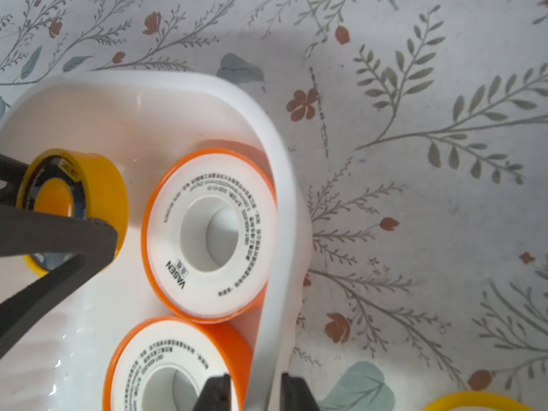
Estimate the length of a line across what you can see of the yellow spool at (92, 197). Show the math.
Real span ≈ 4.8 cm
Opposite edges: (29, 165), (128, 216)
Span in the image = sqrt((128 - 29)^2 + (216 - 165)^2) = 111 px
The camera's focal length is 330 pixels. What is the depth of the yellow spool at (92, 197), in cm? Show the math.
Distance from the camera = focal length * real span / span in the image = 330 * 4.8 / 111 = 14.3 cm
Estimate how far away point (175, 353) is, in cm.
14.6
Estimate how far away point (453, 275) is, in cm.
13.0
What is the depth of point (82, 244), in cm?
11.9
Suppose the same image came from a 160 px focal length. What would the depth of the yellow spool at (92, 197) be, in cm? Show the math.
Distance from the camera = focal length * real span / span in the image = 160 * 4.8 / 111 = 6.9 cm
